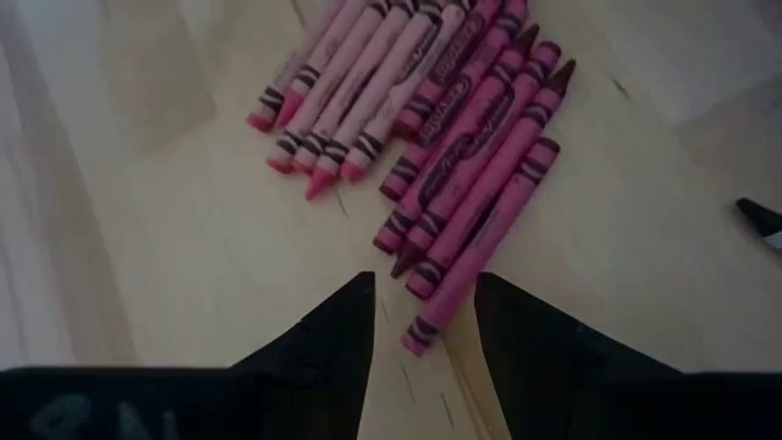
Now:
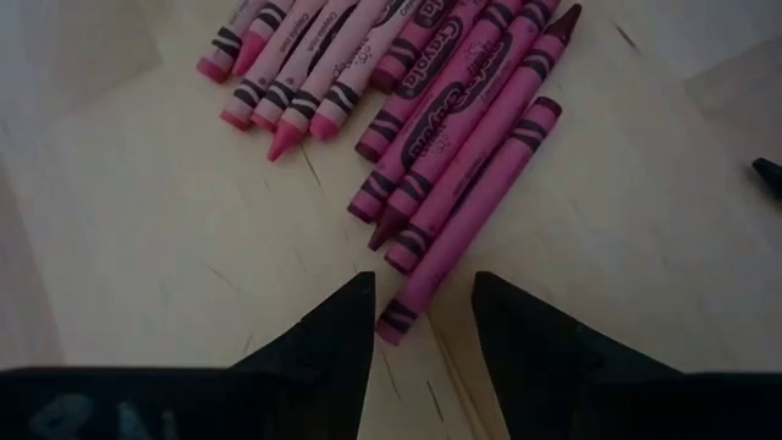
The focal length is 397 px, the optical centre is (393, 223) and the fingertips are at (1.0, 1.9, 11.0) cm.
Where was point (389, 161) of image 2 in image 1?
[408, 202]
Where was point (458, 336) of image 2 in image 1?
[468, 354]
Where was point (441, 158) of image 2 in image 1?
[454, 198]
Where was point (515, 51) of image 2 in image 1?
[517, 105]
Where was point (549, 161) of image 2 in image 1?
[550, 196]
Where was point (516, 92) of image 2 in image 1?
[518, 138]
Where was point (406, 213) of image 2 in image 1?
[423, 247]
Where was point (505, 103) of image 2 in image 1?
[508, 149]
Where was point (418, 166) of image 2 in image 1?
[433, 206]
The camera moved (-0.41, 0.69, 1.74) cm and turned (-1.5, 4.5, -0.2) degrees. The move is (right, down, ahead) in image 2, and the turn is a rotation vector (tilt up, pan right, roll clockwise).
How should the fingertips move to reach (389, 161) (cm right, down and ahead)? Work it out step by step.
In image 1: (408, 202)
Lens distortion: small
With the camera's turn undone = (408, 202) rotated by (1.5, -4.5, 0.2) degrees = (377, 192)
Disparity in y = 192 - 161 = 31 px
Pixels from centre = 192 - 223 = -31 px
Depth = (focal length * move down - pixels from centre * move ahead) / disparity = (397 * 0.69 - (-31) * 1.74) / 31 = (273.93 - (-53.94)) / 31 = 327.87 / 31 = 10.6 cm
Right of the camera = (x - centre x) * depth / focal length = (389 - 393) * 10.6 / 397 = -0.1 cm
Down from the camera = (y - centre y) * depth / focal length = (161 - 223) * 10.6 / 397 = -1.7 cm
Offset = (right, down, depth) - fingertips = (-0.1, -1.7, 10.6) - (1.0, 1.9, 11.0) = (-1.1, -3.6, -0.4) cm
Between the fingers? no
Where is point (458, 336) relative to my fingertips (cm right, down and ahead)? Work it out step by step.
In image 1: (468, 354)
Lens distortion: small
With the camera's turn undone = (468, 354) rotated by (1.5, -4.5, 0.2) degrees = (435, 341)
Disparity in x = 435 - 458 = -23 px
Pixels from centre = 435 - 393 = 42 px
Depth = (focal length * move right - pixels from centre * move ahead) / disparity = (397 * (-0.41) - 42 * 1.74) / (-23) = (-162.77 - 73.08) / (-23) = -235.85 / (-23) = 10.3 cm
Right of the camera = (x - centre x) * depth / focal length = (458 - 393) * 10.3 / 397 = 1.7 cm
Down from the camera = (y - centre y) * depth / focal length = (336 - 223) * 10.3 / 397 = 2.9 cm
Offset = (right, down, depth) - fingertips = (1.7, 2.9, 10.3) - (1.0, 1.9, 11.0) = (0.7, 1.0, -0.7) cm
Between the fingers? yes
